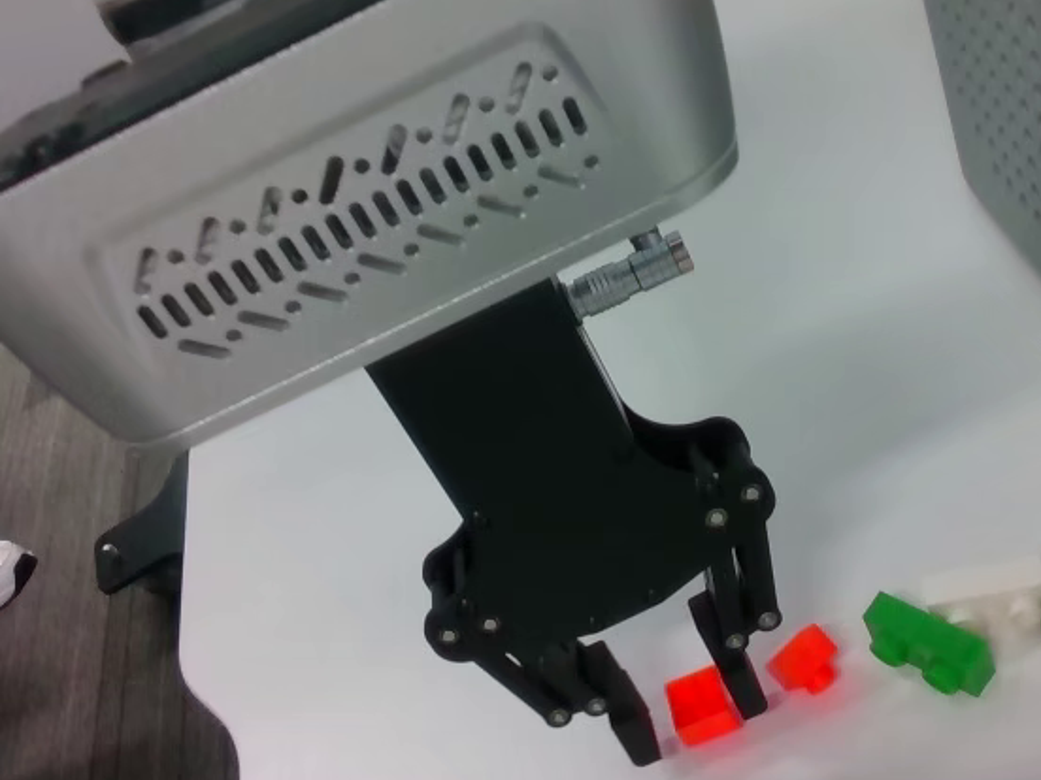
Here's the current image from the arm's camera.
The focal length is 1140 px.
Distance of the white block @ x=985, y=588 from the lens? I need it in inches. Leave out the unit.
11.8

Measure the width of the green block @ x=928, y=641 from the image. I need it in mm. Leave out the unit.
15

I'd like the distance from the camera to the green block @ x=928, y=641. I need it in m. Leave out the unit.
0.296

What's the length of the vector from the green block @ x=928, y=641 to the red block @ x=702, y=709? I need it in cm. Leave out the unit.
6.2

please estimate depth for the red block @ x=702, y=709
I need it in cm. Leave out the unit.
30.5

